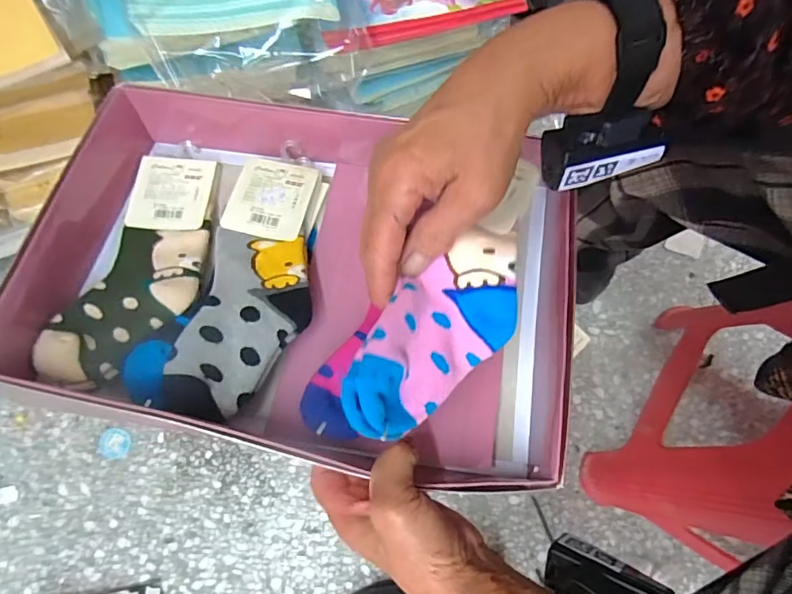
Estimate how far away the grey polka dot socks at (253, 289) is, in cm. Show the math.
Opposite edges: (303, 164), (210, 419)
Real span: about 20.0 cm
Apparent span = sqrt((303 - 210)^2 + (419 - 164)^2) = 271 px
Focal length: about 500 px
Depth = focal length * real span / apparent span = 500 * 20.0 / 271 = 36.9 cm
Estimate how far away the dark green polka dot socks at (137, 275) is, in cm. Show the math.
Opposite edges: (212, 160), (75, 389)
Real span: about 20.2 cm
Apparent span = sqrt((212 - 75)^2 + (389 - 160)^2) = 267 px
Depth = focal length * real span / apparent span = 500 * 20.2 / 267 = 37.8 cm
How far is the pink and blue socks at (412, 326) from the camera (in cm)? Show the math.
Opposite edges: (308, 428), (516, 232)
Real span: about 15.7 cm
Apparent span = sqrt((516 - 308)^2 + (428 - 232)^2) = 286 px
Depth = focal length * real span / apparent span = 500 * 15.7 / 286 = 27.4 cm
